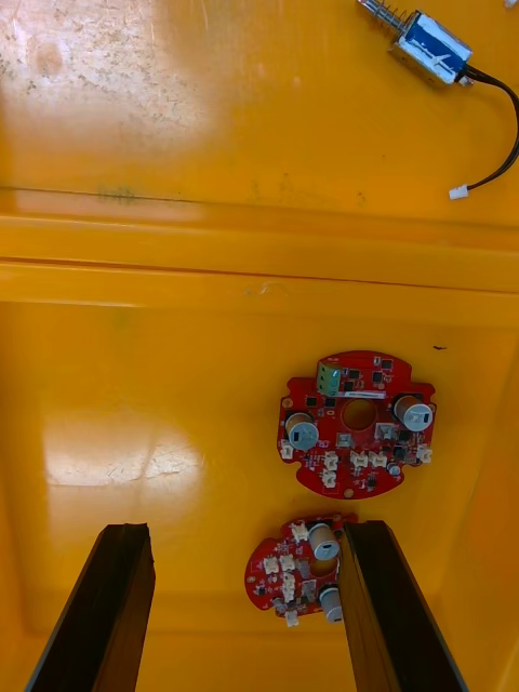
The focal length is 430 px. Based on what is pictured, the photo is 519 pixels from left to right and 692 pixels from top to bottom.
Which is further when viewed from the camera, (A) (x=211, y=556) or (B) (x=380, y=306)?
(A) (x=211, y=556)

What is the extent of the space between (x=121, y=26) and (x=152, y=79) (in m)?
0.023

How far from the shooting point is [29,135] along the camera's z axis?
19.5 centimetres

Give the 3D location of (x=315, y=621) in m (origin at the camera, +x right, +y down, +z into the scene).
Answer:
(0.049, 0.213, 0.313)

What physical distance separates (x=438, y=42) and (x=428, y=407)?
0.558 feet

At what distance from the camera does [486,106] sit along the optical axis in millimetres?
197

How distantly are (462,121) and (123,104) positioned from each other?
0.519ft

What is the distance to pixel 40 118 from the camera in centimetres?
19.3

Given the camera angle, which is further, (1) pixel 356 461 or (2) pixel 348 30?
(1) pixel 356 461

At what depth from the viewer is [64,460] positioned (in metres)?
0.257

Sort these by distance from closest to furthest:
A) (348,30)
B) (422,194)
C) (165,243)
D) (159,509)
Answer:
(165,243) → (348,30) → (422,194) → (159,509)

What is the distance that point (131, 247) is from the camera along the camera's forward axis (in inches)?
5.93

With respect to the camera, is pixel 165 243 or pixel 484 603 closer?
pixel 165 243

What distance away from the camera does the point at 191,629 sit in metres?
0.314

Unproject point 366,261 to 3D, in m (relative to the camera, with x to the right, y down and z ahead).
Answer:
(0.043, -0.027, 0.155)

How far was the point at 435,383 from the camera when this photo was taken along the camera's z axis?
0.248 m

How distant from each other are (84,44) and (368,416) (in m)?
0.234

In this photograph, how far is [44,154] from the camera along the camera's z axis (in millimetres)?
198

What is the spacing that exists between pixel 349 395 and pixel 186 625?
22.1 centimetres

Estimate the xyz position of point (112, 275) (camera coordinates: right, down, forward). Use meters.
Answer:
(-0.049, -0.022, 0.154)

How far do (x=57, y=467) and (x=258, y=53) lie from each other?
0.821ft

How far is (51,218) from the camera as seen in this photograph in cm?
14.6

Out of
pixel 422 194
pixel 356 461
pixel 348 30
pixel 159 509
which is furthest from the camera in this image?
pixel 159 509
